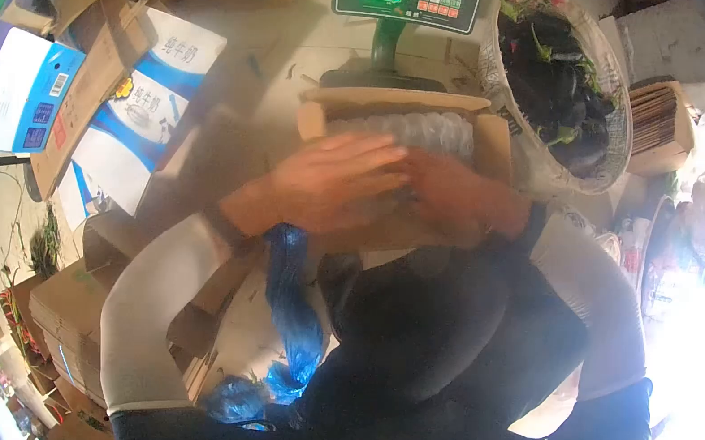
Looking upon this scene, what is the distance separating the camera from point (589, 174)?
0.564m

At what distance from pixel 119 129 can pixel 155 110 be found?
0.101 meters

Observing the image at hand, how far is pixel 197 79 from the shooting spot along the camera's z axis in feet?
1.229

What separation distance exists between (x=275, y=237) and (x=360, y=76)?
1.408 feet

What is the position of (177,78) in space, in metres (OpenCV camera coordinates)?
(-0.310, -0.248, 0.366)

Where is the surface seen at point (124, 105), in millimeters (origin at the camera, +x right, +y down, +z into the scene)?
(-438, -215, 358)

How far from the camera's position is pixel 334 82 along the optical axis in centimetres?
56.9

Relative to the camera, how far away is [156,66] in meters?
0.355

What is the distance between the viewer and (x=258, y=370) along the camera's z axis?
77.4cm

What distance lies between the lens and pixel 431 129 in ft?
1.187

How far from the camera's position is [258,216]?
0.311 meters

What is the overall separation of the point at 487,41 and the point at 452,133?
37.9cm

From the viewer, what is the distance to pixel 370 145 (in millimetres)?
303

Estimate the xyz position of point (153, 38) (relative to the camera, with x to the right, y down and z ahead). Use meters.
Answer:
(-0.386, -0.345, 0.338)

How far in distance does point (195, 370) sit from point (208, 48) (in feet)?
2.394

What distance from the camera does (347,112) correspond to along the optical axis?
362mm

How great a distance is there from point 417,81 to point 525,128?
27.0 cm
